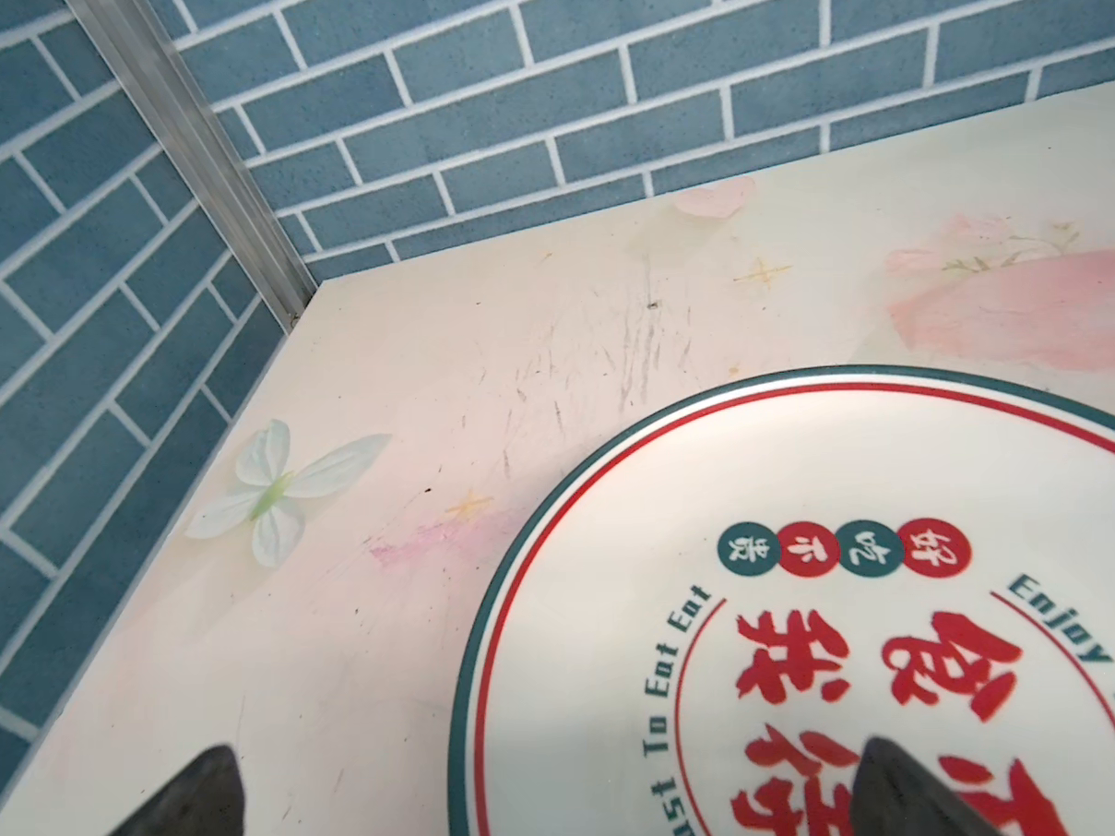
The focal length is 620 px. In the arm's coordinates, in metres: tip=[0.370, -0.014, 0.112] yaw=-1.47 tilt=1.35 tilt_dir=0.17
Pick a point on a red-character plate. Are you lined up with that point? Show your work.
Red-character plate: at (931, 559)
Going straight down, the gripper lands: below the picture
Gap right in the picture: about 0.095 m
Gap up in the picture: about 0.069 m
Picture right, in the arm's axes = (cos(yaw), sin(yaw)) = (cos(-1.47), sin(-1.47)) = (0.101, -0.995)
Picture up, in the arm's axes = (-sin(yaw), cos(yaw)) = (0.995, 0.101)
Move = gap right * picture right + gap up * picture up = 0.095 * (0.101, -0.995) + 0.069 * (0.995, 0.101) = (0.078, -0.088) m
New position = tip + move = (0.370, -0.014) + (0.078, -0.088) = (0.448, -0.102) m
Length of the move = sqrt(0.078^2 + (-0.088)^2) = 0.118 m
Lined up (within 0.02 m)? 0.118 >= 0.02, so no
